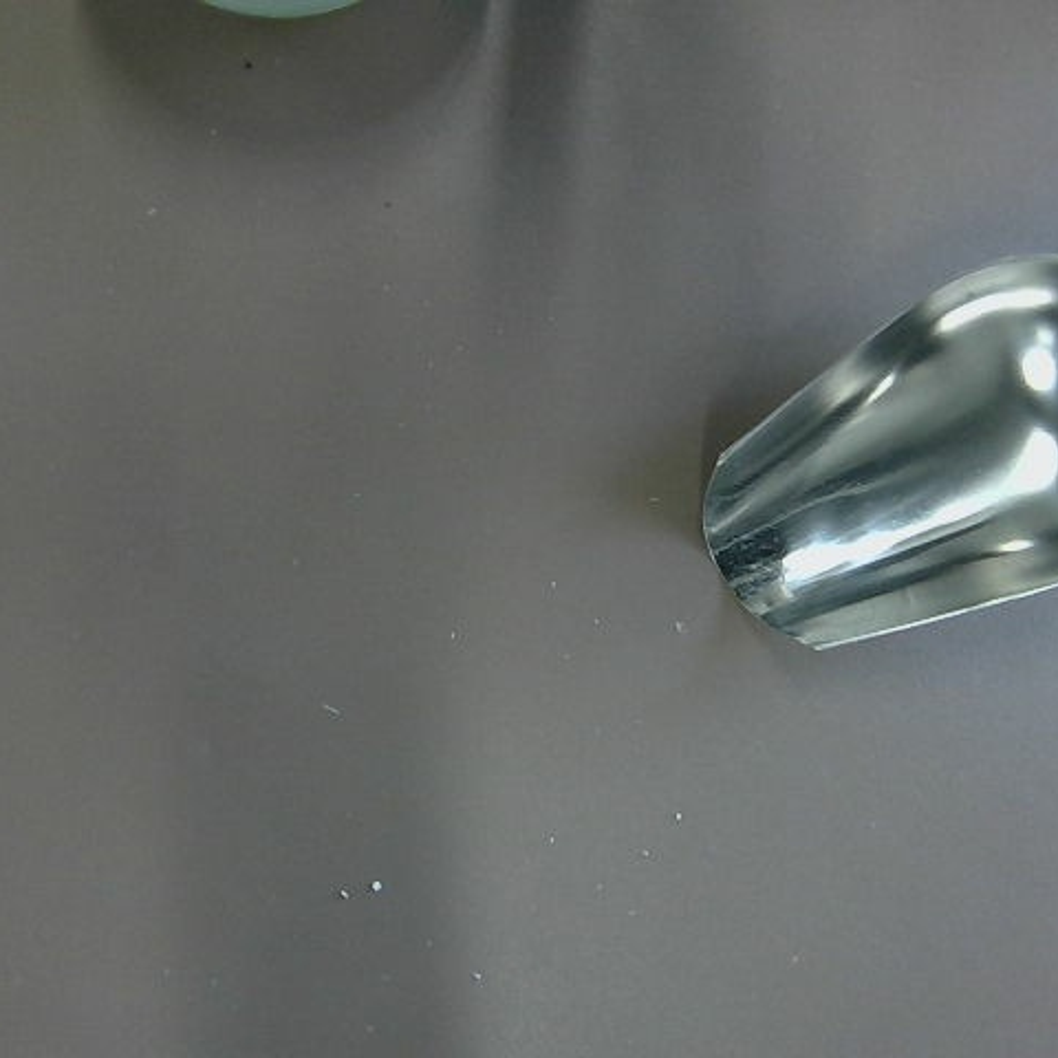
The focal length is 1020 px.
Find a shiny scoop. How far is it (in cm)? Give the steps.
Location: (1008, 439)
Opposite edges: (938, 291), (1032, 592)
Apparent span = sqrt((1032 - 938)^2 + (592 - 291)^2) = 315 px
Actual span: about 9.8 cm
Depth = focal length * actual span / apparent span = 1020 * 9.8 / 315 = 31.7 cm
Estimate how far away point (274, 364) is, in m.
0.34
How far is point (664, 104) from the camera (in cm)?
34.0
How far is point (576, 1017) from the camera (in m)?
0.34
